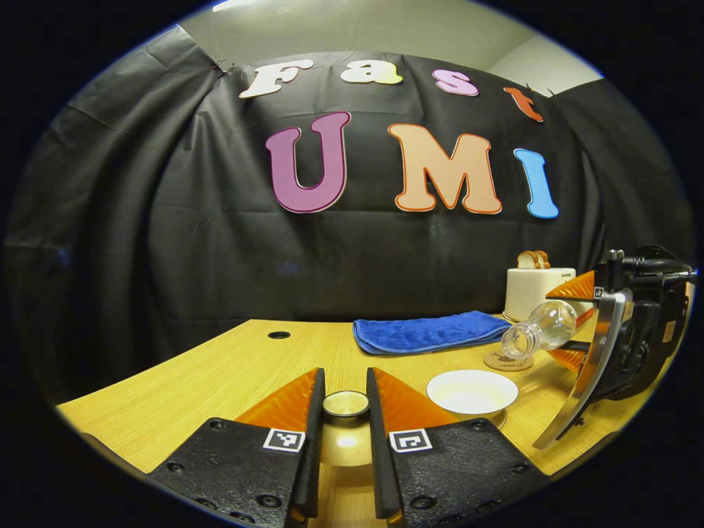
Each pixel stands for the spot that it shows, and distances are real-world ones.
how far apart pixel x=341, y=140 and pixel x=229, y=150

~359 mm.

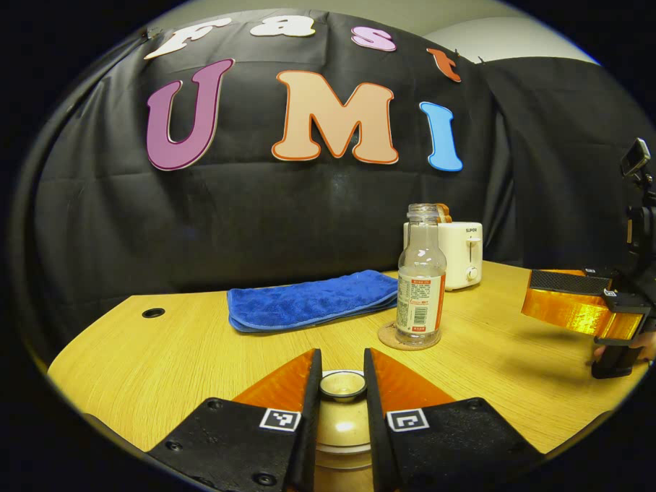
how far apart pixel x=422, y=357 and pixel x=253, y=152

~551 mm.

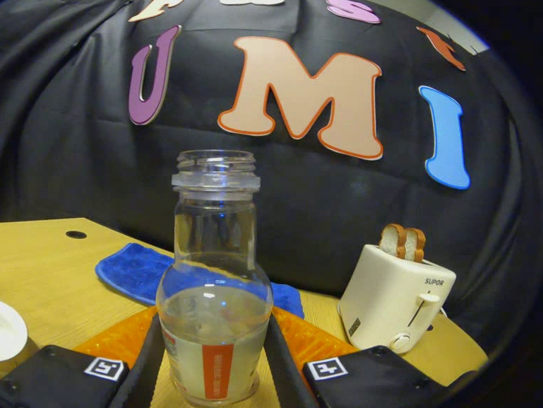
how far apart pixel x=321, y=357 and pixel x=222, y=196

~93 mm.

